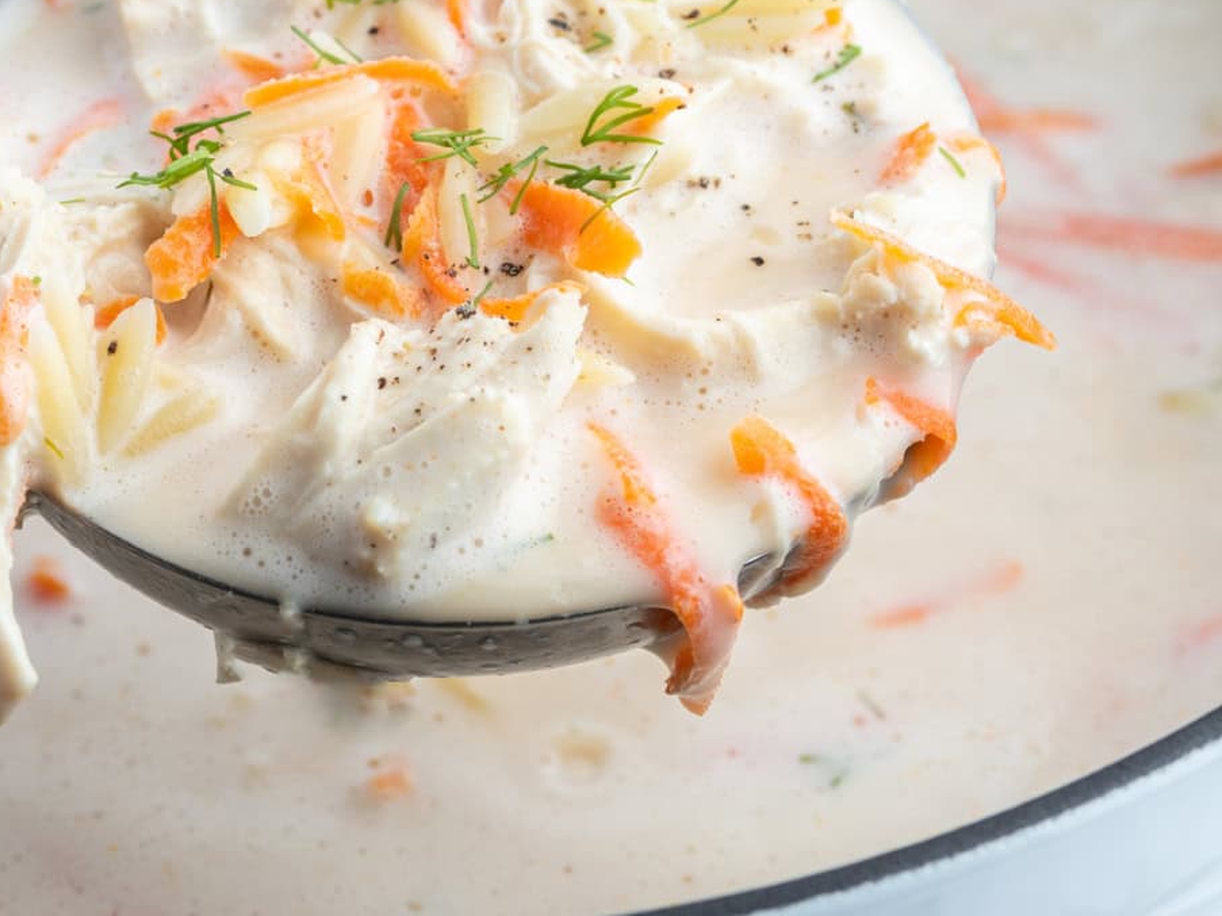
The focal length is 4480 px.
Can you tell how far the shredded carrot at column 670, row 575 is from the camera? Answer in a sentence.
From the lens, the shredded carrot at column 670, row 575 is about 36 centimetres away.
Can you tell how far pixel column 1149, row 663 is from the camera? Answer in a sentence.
From the lens, pixel column 1149, row 663 is about 43 centimetres away.
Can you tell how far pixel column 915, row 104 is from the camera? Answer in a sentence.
From the lens, pixel column 915, row 104 is about 40 centimetres away.
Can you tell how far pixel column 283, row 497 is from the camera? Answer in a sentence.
From the lens, pixel column 283, row 497 is about 37 centimetres away.
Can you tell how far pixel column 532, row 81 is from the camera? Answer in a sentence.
From the lens, pixel column 532, row 81 is about 39 centimetres away.
